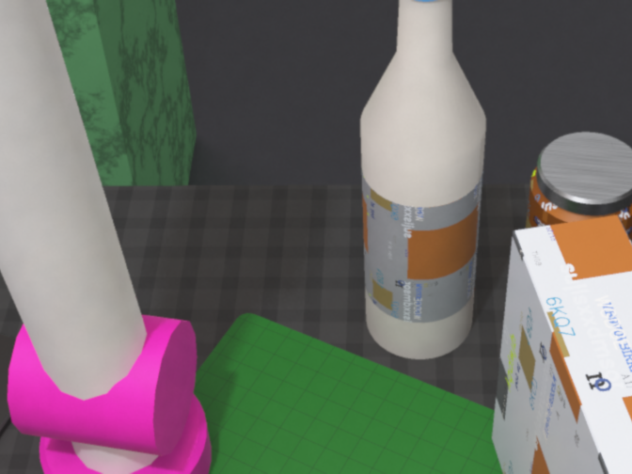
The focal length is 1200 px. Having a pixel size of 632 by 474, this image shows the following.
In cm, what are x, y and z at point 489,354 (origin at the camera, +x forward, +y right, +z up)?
(83.5, 12.1, -8.2)

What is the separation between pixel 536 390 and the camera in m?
0.644

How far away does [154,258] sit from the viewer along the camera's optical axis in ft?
2.999

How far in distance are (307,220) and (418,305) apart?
6.69 inches

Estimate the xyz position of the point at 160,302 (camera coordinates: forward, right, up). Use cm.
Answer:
(88.3, -11.5, -4.8)

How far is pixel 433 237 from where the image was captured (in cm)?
74.6

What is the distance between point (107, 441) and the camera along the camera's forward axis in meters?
0.695

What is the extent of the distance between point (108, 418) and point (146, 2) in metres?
1.339

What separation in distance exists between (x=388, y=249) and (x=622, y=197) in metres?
0.162

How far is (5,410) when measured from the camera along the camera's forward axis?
812 mm

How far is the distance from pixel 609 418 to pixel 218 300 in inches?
15.29

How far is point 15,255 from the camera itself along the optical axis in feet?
1.907

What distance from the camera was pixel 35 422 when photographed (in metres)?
0.695

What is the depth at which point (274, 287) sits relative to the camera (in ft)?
2.912

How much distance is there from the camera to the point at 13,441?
2.639 ft

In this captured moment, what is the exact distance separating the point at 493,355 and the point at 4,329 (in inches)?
13.89

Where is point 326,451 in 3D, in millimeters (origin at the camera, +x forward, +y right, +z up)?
(785, 7, -141)

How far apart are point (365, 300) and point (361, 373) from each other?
68mm
